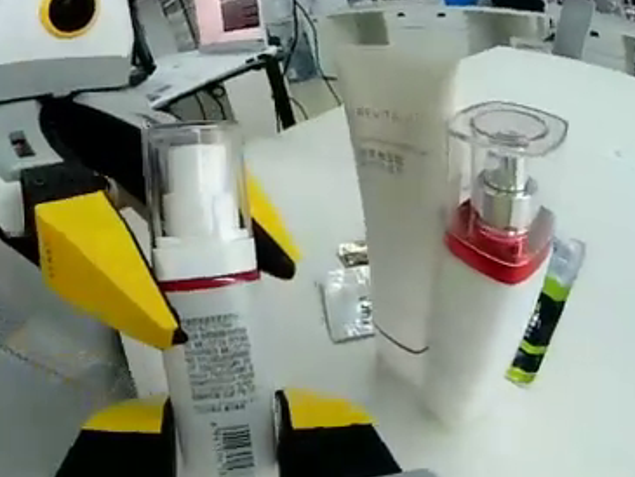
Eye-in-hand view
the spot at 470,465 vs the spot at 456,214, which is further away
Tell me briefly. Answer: Farther: the spot at 470,465
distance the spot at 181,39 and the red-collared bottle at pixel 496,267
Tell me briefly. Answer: approx 572.4 cm
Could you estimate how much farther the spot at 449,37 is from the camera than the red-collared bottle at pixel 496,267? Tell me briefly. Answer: Roughly 209.2 cm.
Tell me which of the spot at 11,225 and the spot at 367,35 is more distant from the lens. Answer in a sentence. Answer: It's the spot at 367,35.
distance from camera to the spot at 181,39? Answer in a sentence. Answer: I'd estimate 460.4 cm.
